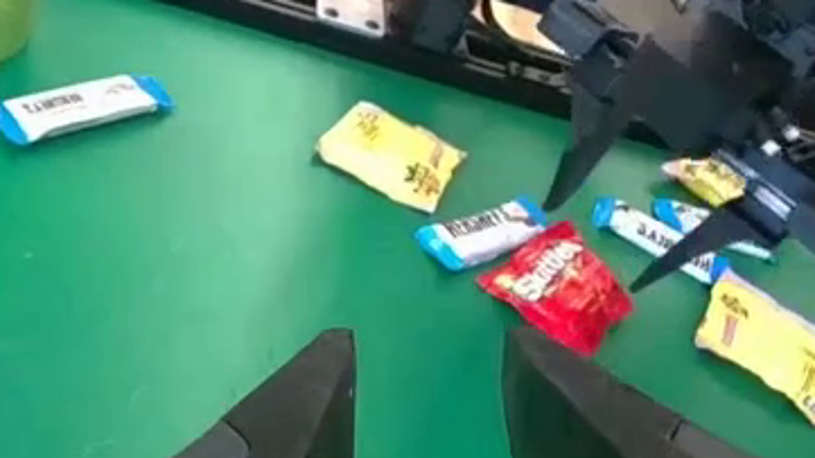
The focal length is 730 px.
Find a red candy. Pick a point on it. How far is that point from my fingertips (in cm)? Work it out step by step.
Where the fingertips would meet: pixel (438, 363), depth ≈ 11.0 cm
Red candy: pixel (554, 283), depth ≈ 39.8 cm
Forward = object depth - fingertip depth = 39.8 - 11.0 = 28.8 cm
Right of the fingertips ≈ 9.0 cm
Down from the fingertips ≈ 0.7 cm
Straight-line distance = √(forward² + right² + down²) = √(28.8² + 9.0² + 0.7²) = 30.2 cm
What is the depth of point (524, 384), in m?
0.09
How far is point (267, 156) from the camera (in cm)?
41.3
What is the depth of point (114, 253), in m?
0.33
